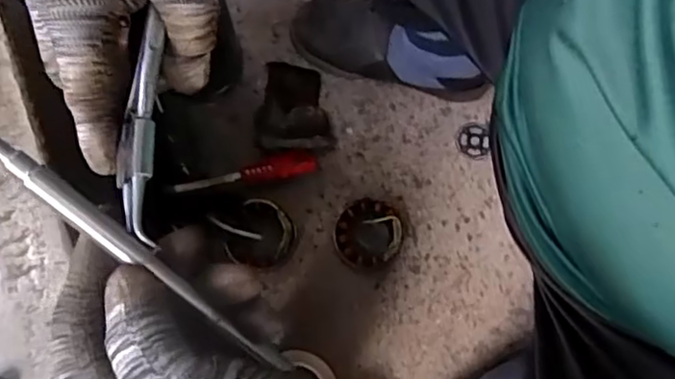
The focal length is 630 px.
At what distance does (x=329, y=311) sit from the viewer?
78.7 cm

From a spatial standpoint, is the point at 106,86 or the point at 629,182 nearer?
the point at 106,86

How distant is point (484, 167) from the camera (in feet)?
2.699

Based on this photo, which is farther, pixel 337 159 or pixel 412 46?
pixel 337 159

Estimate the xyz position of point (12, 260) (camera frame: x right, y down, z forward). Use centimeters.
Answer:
(-18.4, 4.0, 35.7)

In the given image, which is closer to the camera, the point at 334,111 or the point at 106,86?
the point at 106,86

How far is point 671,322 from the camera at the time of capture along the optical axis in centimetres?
33.7

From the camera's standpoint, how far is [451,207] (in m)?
0.809

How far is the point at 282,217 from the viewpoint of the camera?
76.2 centimetres

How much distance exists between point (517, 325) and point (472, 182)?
18.8 centimetres

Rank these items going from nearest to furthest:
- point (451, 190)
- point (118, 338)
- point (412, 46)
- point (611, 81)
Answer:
point (118, 338) < point (611, 81) < point (412, 46) < point (451, 190)

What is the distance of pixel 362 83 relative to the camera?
854 mm

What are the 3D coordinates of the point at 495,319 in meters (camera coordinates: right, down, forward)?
(0.196, 0.162, 0.780)

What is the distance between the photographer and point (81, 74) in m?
0.264

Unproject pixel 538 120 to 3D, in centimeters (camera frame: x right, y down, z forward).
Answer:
(12.1, -4.1, 37.9)

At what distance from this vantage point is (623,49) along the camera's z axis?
12.29 inches

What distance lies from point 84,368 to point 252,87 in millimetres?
647

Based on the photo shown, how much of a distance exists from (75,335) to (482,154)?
25.85 inches

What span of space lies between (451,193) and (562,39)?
479 millimetres

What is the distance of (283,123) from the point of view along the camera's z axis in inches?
31.74

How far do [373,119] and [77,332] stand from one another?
0.629 metres

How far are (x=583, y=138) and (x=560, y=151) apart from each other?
0.019 metres

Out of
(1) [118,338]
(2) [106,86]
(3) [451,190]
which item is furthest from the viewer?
(3) [451,190]
